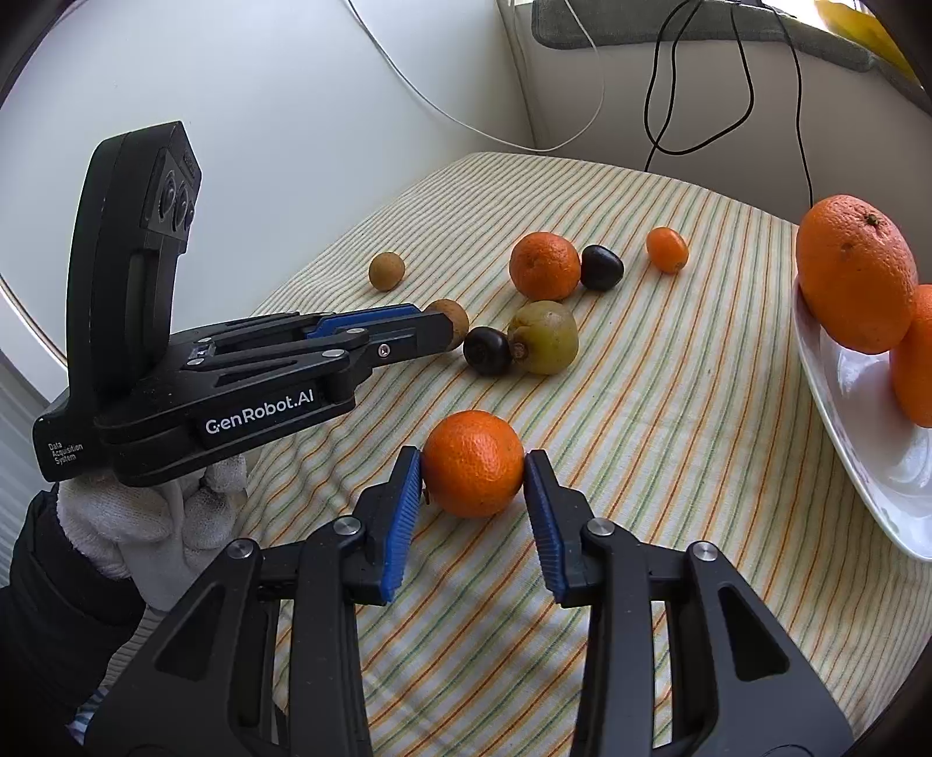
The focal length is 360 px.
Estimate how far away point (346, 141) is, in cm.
28.1
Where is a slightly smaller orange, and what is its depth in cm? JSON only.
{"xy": [470, 456], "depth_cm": 10.8}
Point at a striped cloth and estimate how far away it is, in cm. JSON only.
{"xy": [684, 421], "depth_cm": 13.1}
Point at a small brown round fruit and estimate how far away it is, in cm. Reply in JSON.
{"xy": [386, 269], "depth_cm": 23.2}
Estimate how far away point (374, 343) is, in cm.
13.1
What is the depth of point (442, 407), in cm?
16.7
